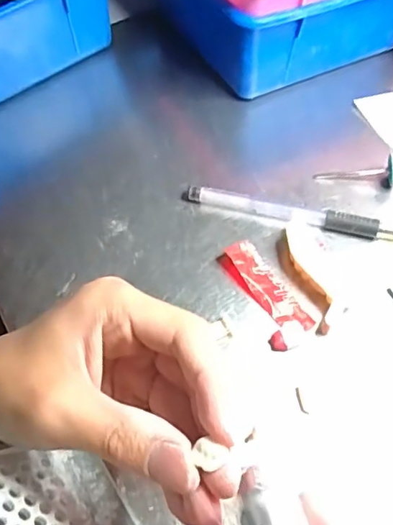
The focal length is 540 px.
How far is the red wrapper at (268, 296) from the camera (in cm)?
28.6
